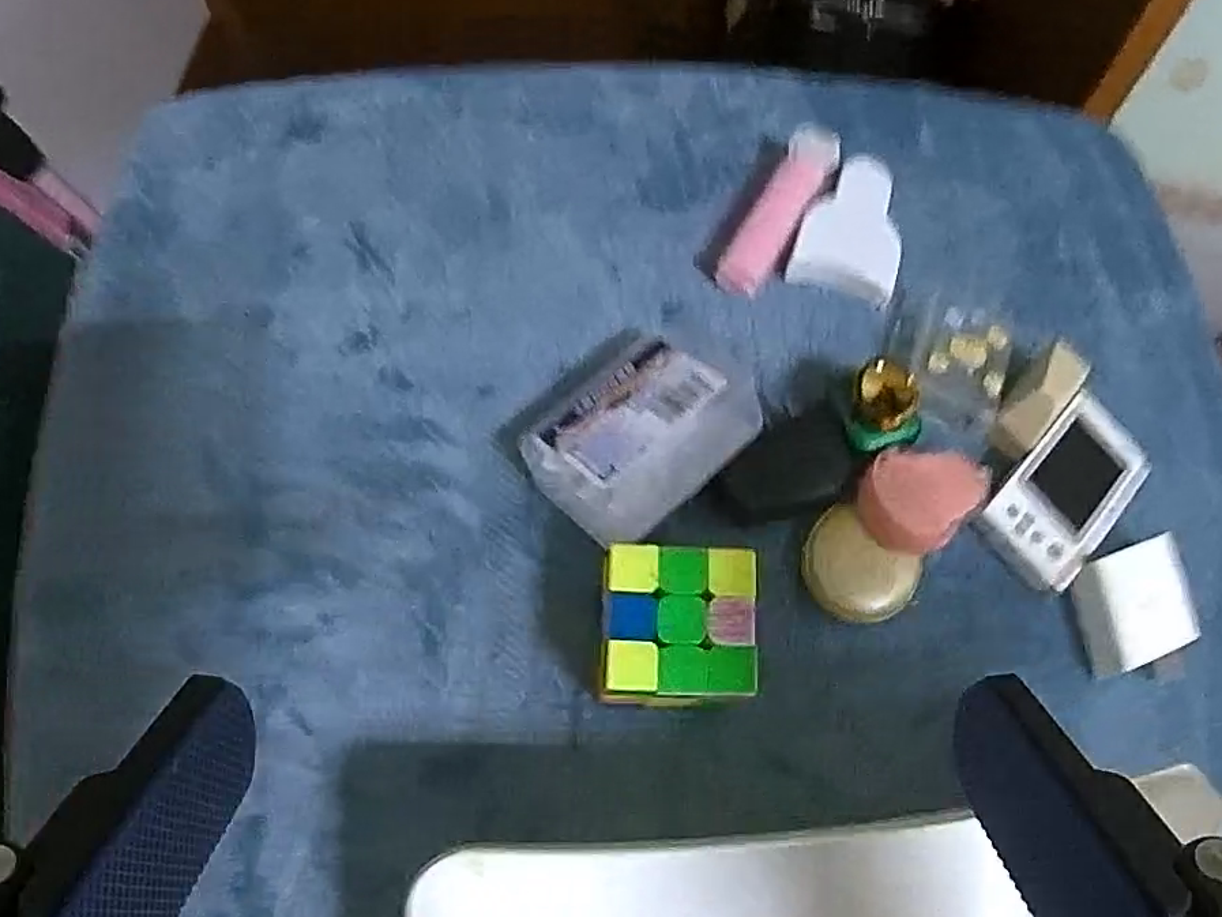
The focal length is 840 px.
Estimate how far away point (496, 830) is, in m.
0.30
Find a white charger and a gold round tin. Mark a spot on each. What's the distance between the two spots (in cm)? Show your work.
White charger: pixel (1139, 604), depth ~ 31.5 cm
Gold round tin: pixel (860, 577), depth ~ 33.0 cm
Gap across the image ~ 13.7 cm
Depth gap = 33.0 - 31.5 = 1.5 cm
Straight-line distance = sqrt(gap across the image**2 + depth gap**2) = sqrt(13.7**2 + 1.5**2) = 13.8 cm
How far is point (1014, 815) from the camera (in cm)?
8.8
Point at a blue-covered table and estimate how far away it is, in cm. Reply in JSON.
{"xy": [322, 488], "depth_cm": 34.9}
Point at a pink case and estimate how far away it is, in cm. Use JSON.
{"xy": [921, 495], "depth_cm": 33.4}
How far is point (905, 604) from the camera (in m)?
0.34
